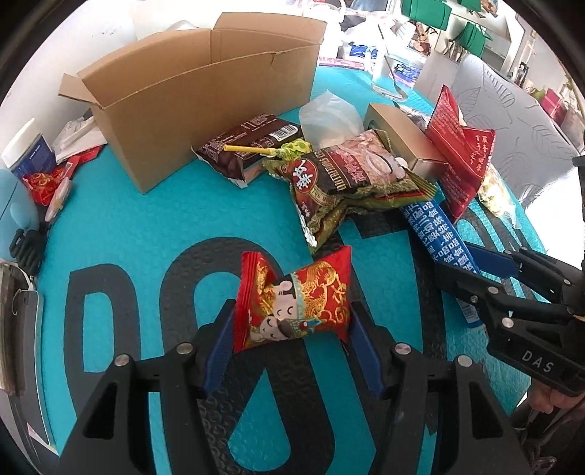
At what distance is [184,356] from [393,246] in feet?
0.49

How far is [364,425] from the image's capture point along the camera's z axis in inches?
3.71

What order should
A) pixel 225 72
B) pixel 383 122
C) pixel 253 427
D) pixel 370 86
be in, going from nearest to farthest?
pixel 253 427 → pixel 225 72 → pixel 383 122 → pixel 370 86

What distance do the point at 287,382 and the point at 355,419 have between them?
0.153ft

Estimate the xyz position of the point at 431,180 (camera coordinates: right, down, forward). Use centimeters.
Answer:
(13.7, -6.5, 18.1)

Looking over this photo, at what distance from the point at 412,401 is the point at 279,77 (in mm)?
252

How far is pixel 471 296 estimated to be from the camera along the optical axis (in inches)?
3.87

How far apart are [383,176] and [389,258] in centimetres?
6.1

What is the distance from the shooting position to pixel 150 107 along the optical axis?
0.352 feet

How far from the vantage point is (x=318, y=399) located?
4.03 inches

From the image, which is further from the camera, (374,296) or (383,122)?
(383,122)

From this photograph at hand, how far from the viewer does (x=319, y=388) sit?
0.11 metres

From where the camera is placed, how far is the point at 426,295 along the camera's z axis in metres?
0.14

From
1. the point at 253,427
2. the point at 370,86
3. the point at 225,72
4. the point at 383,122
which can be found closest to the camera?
the point at 253,427

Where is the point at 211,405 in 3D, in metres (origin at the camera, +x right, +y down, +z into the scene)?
(-0.044, 0.087, 0.095)

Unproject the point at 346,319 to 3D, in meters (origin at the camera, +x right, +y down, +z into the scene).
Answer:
(0.026, 0.035, 0.101)

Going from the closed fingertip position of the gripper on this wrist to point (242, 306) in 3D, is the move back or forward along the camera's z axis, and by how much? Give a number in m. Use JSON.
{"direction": "back", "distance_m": 0.030}

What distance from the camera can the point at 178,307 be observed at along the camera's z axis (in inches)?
4.75

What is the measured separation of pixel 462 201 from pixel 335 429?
20.5 centimetres

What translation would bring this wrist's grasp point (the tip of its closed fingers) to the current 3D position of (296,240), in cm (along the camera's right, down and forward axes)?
(0.4, -3.9, 1.9)

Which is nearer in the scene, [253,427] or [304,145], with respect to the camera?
[253,427]

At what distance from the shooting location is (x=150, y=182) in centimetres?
15.6

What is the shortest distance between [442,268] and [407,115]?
19.5 cm

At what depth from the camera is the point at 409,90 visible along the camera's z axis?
290 mm

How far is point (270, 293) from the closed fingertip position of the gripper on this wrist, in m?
0.04

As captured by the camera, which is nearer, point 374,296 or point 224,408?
point 224,408

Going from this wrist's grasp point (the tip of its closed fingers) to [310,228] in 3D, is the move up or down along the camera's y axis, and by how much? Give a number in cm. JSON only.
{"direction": "up", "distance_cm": 4.5}
